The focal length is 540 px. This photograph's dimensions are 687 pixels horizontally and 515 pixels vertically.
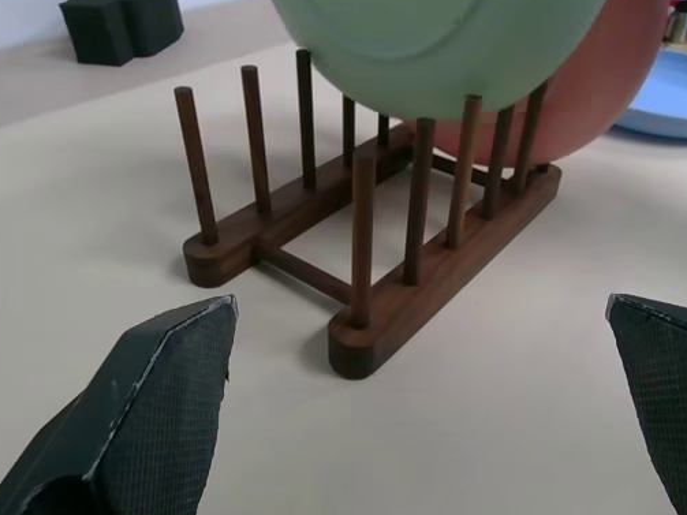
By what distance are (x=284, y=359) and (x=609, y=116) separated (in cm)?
20.7

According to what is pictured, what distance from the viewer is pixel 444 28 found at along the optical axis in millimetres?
221

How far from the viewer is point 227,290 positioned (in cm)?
26.6

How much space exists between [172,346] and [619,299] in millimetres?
77

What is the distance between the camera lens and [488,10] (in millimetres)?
206

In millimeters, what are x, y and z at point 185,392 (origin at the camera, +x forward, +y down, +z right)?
(79, 20, -23)

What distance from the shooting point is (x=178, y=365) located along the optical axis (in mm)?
78

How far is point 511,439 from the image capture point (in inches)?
7.61

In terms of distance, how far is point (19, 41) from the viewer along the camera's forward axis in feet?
1.922

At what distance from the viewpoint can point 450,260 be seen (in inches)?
10.03

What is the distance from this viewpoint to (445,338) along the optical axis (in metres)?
0.238

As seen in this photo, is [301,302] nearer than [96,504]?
No

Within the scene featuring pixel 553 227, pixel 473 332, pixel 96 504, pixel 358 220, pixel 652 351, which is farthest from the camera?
pixel 553 227

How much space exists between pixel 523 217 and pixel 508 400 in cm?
13.2

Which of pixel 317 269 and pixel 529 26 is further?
pixel 317 269

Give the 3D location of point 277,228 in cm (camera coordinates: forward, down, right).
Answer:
(28.9, -1.5, -3.4)

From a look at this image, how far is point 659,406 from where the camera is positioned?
0.273 ft

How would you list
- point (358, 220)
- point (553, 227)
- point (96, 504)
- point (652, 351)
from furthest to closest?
point (553, 227), point (358, 220), point (652, 351), point (96, 504)

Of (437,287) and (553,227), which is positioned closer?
(437,287)

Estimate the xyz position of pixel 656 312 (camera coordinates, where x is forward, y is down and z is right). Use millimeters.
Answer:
(84, 9, 50)

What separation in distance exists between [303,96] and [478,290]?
0.437 feet

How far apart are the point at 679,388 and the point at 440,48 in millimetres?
185

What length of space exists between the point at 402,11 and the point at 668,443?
0.669ft
